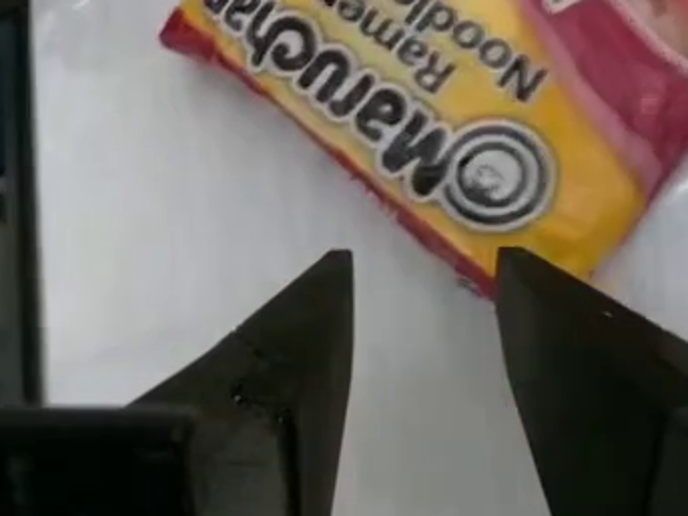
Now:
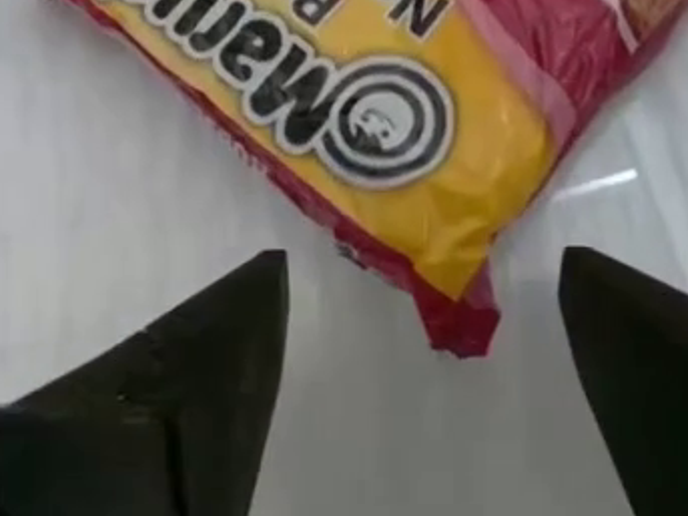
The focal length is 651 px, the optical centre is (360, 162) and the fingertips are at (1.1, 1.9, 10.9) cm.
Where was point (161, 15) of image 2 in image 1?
[304, 86]
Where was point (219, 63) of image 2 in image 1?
[355, 126]
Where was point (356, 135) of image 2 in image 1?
[471, 187]
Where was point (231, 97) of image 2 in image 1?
[366, 155]
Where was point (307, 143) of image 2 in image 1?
[431, 194]
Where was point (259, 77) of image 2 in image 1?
[389, 138]
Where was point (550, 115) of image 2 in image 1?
[639, 170]
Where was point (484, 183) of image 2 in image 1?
[582, 229]
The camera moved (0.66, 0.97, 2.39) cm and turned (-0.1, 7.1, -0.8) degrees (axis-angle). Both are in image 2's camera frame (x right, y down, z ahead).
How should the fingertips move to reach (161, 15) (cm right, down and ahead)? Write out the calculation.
Match in image 1: (304, 86)
Lens distortion: small
With the camera's turn undone = (304, 86) rotated by (0.1, -7.1, 0.8) degrees = (223, 82)
Shift in y = 82 - 15 = 67 px
Pixels from centre = 82 - 162 = -80 px
Depth = (focal length × move down - pixels from centre × move ahead) / shift = (651 × 0.97 - (-80) × 2.39) / 67 = (631.47 - (-191.2)) / 67 = 822.67 / 67 = 12.3 cm
Right of the camera = (x - centre x) × depth / focal length = (161 - 360) × 12.3 / 651 = -3.8 cm
Down from the camera = (y - centre y) × depth / focal length = (15 - 162) × 12.3 / 651 = -2.8 cm
From the fingertips = (right, down, depth) - fingertips = (-3.8, -2.8, 12.3) - (1.1, 1.9, 10.9) = (-4.9, -4.7, 1.4) cm
Between the fingers? no
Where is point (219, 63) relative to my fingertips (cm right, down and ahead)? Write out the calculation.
Match in image 1: (355, 126)
Lens distortion: small
With the camera's turn undone = (355, 126) rotated by (0.1, -7.1, 0.8) degrees = (274, 124)
Shift in y = 124 - 63 = 61 px
Pixels from centre = 124 - 162 = -38 px
Depth = (focal length × move down - pixels from centre × move ahead) / shift = (651 × 0.97 - (-38) × 2.39) / 61 = (631.47 - (-90.82)) / 61 = 722.29 / 61 = 11.8 cm
Right of the camera = (x - centre x) × depth / focal length = (219 - 360) × 11.8 / 651 = -2.6 cm
Down from the camera = (y - centre y) × depth / focal length = (63 - 162) × 11.8 / 651 = -1.8 cm
From the fingertips = (right, down, depth) - fingertips = (-2.6, -1.8, 11.8) - (1.1, 1.9, 10.9) = (-3.7, -3.7, 0.9) cm
Between the fingers? no
